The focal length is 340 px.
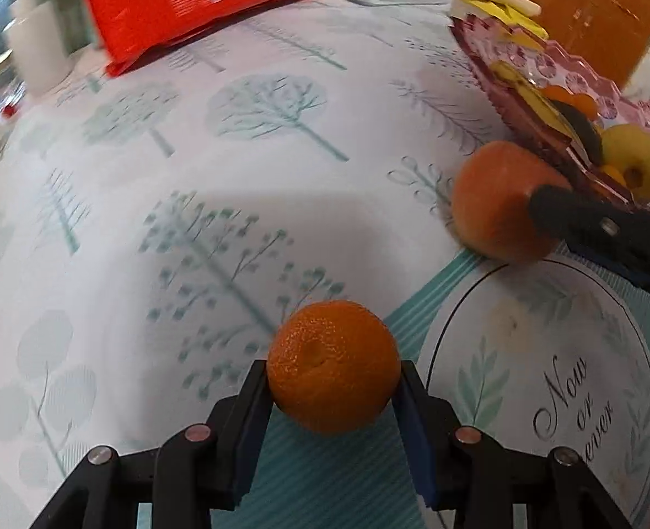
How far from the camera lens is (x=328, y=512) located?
0.357ft

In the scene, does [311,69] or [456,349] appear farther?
[311,69]

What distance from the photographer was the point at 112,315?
0.461 feet

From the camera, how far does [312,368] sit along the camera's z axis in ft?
0.308

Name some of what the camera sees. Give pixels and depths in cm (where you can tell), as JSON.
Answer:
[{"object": "pink fruit bowl", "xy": [608, 105]}, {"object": "red apple", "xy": [495, 200], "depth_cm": 14.1}, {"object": "bench", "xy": [120, 197], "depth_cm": 17.6}]

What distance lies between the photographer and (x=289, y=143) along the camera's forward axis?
0.677 ft

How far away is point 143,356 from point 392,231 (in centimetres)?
14.0

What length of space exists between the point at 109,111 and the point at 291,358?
0.263 m

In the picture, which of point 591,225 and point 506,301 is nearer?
point 591,225

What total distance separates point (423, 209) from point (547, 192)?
83mm

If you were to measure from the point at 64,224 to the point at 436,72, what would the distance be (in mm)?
339

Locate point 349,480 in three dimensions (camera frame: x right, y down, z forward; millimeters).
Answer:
(10, 86, 116)

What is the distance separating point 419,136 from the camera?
22.5 centimetres

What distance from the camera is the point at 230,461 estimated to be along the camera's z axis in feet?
0.211

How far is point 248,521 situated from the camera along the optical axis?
104 mm

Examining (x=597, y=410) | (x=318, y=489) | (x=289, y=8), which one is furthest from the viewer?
(x=289, y=8)

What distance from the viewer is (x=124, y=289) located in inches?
5.83

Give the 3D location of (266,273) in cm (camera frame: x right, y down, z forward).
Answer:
(-2.8, 0.4, 16.0)
